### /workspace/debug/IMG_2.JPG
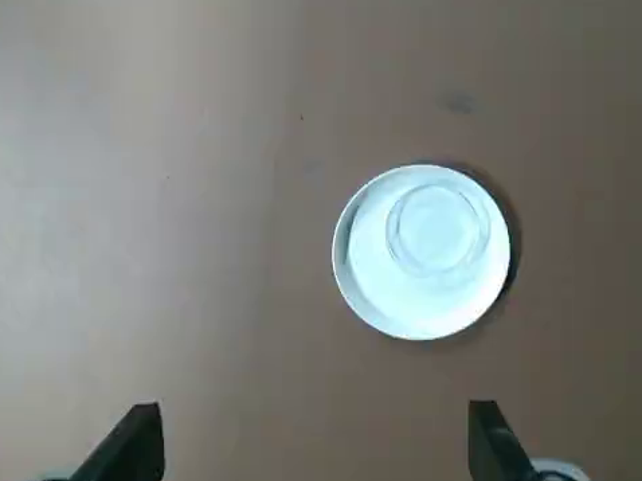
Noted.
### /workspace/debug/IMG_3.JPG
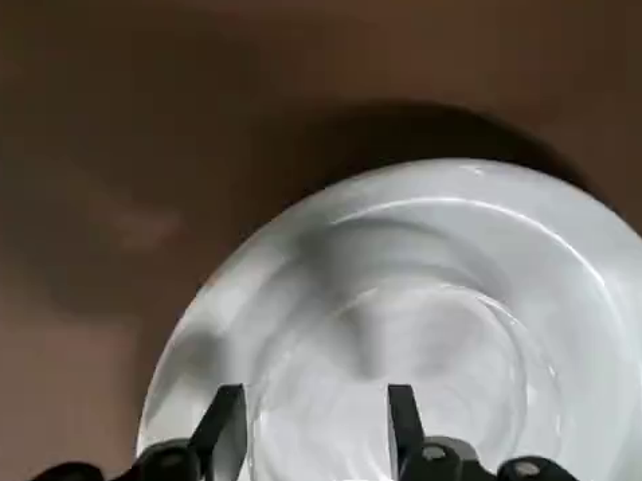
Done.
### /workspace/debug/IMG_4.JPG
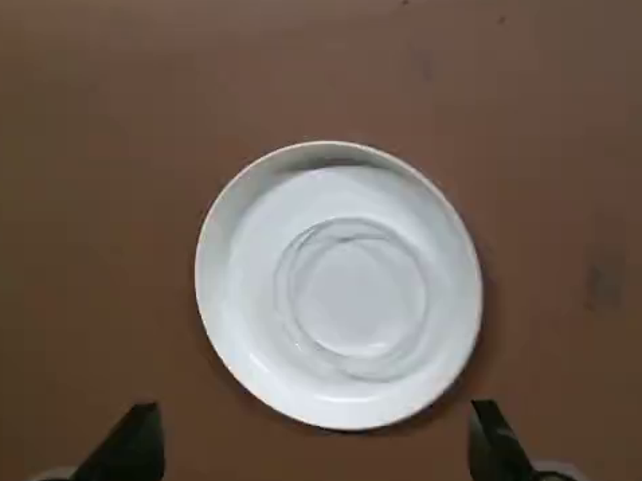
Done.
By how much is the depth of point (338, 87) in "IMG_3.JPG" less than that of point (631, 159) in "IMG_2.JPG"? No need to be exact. 36 cm
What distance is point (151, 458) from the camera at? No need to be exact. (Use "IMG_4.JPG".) 14 cm
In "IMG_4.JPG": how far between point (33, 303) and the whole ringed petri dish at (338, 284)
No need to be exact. 25 cm
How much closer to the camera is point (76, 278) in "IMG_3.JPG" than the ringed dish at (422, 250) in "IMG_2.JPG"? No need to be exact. 39 cm
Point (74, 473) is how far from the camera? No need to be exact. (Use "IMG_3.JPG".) 11 cm
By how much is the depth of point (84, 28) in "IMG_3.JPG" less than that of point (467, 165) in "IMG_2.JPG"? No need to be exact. 39 cm
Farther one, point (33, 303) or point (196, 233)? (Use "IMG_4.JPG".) point (33, 303)
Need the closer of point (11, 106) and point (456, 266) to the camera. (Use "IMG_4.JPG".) point (456, 266)
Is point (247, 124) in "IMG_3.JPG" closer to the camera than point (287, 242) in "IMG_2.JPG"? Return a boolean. true
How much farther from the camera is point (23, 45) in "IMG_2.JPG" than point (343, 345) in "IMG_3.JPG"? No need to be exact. 38 cm
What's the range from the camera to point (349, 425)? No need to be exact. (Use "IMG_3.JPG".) 17 cm
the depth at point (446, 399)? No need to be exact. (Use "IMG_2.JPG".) 58 cm
